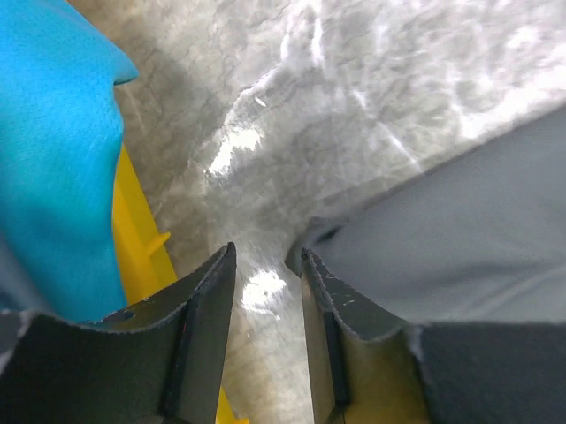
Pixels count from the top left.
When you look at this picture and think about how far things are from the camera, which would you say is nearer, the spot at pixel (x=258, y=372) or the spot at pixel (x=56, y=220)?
The spot at pixel (x=56, y=220).

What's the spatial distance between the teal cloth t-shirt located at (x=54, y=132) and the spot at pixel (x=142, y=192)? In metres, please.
0.105 meters.

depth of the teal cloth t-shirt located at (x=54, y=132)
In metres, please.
0.080 meters.

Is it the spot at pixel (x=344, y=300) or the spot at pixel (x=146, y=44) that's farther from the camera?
The spot at pixel (x=146, y=44).

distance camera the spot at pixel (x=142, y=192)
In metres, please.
0.183 meters.

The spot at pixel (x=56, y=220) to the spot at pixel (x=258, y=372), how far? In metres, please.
0.162 meters.

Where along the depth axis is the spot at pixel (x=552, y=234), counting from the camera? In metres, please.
0.192 meters.

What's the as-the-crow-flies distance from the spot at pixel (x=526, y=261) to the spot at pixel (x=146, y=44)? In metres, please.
0.234 meters.

